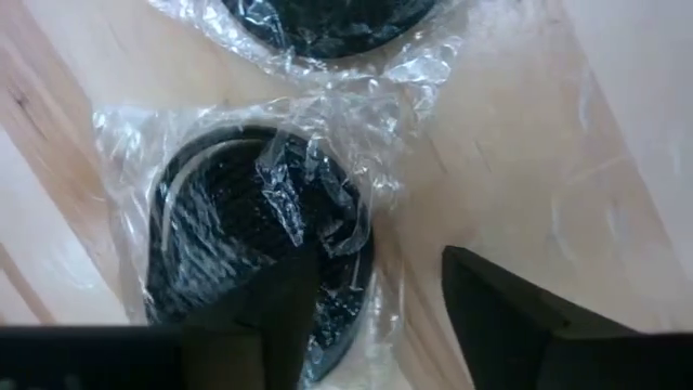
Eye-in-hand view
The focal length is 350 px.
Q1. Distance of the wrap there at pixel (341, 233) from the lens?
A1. roughly 9.6 cm

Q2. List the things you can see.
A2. Two plastic-wrapped black items, a wooden surface, gripper fingers

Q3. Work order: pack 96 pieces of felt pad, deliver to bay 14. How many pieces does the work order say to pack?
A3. 96 pieces

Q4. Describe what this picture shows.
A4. Two dark, rounded items in clear plastic wrapping lie on a light wooden surface, with a dark gripper's fingers at the bottom of the view.

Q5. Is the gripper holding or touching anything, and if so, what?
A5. It doesn't appear to be holding anything

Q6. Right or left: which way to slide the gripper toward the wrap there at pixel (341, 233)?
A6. left

